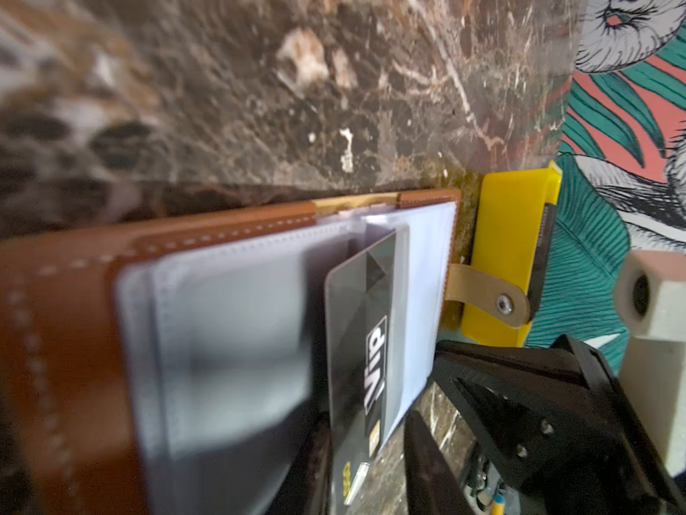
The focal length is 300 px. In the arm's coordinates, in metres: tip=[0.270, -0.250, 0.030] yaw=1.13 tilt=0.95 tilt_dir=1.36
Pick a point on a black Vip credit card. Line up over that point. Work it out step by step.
Black Vip credit card: at (357, 288)
Going straight down, the gripper lands at: (351, 421)
Gap right in the image ≈ 0.003 m
Gap up in the image ≈ 0.042 m
Image right, in the arm's axes = (cos(yaw), sin(yaw)) = (cos(1.13), sin(1.13)) = (0.427, 0.904)
Image up, in the arm's axes = (-sin(yaw), cos(yaw)) = (-0.904, 0.427)
Move = gap right · image right + gap up · image up = 0.003 · (0.427, 0.904) + 0.042 · (-0.904, 0.427) = (-0.037, 0.021) m
Goal = tip + move = (0.270, -0.250) + (-0.037, 0.021) = (0.233, -0.229) m
Length of the move = √((-0.037)² + 0.021²) = 0.043 m
Lined up before the move (within 0.02 m)? 0.043 ≥ 0.02, so no
